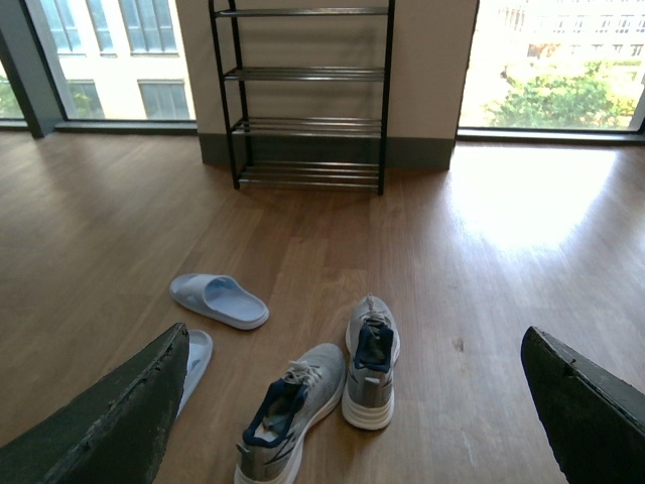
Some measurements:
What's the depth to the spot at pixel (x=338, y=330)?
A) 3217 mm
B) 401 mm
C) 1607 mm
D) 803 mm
D

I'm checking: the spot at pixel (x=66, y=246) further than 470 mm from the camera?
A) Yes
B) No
A

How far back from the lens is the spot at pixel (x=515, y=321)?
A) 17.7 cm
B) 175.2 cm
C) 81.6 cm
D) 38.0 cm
C

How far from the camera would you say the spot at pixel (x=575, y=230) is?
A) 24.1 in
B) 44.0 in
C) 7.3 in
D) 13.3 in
B

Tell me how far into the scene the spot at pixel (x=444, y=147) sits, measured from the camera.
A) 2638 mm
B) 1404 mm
B

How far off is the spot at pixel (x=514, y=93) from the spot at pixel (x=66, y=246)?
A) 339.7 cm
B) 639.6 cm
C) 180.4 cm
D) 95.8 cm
C

